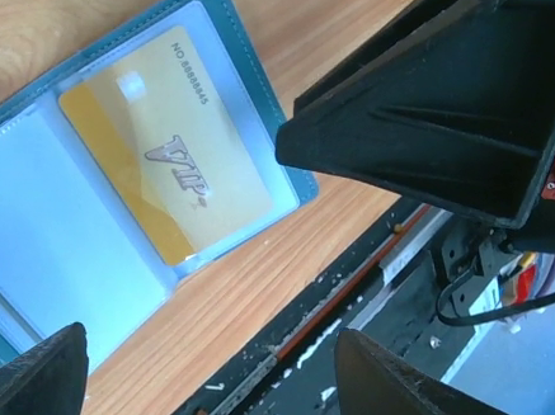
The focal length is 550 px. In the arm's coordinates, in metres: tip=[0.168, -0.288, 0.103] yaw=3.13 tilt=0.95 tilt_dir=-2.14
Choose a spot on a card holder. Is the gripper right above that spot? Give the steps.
Card holder: pixel (9, 226)
Where the gripper would land: (84, 296)
Gap right in the image ≈ -0.028 m
Gap up in the image ≈ 0.028 m
Image right, in the arm's axes = (cos(yaw), sin(yaw)) = (cos(3.13), sin(3.13)) = (-1.000, 0.012)
Image up, in the arm's axes = (-sin(yaw), cos(yaw)) = (-0.012, -1.000)
Move = gap right × image right + gap up × image up = -0.028 × (-1.000, 0.012) + 0.028 × (-0.012, -1.000) = (0.028, -0.028) m
Goal = tip + move = (0.168, -0.288) + (0.028, -0.028) = (0.196, -0.316) m
Length of the move = √(0.028² + (-0.028)²) = 0.040 m
Lined up (within 0.02 m)? 0.040 ≥ 0.02, so no
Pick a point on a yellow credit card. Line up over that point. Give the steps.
Yellow credit card: pixel (147, 114)
Where the gripper would land: (84, 296)
Gap right in the image ≈ 0.021 m
Gap up in the image ≈ 0.070 m
Image right, in the arm's axes = (cos(yaw), sin(yaw)) = (cos(3.13), sin(3.13)) = (-1.000, 0.012)
Image up, in the arm's axes = (-sin(yaw), cos(yaw)) = (-0.012, -1.000)
Move = gap right × image right + gap up × image up = 0.021 × (-1.000, 0.012) + 0.070 × (-0.012, -1.000) = (-0.022, -0.070) m
Goal = tip + move = (0.168, -0.288) + (-0.022, -0.070) = (0.146, -0.358) m
Length of the move = √((-0.022)² + (-0.070)²) = 0.073 m
Lined up to begin with (within 0.02 m)? 0.073 ≥ 0.02, so no
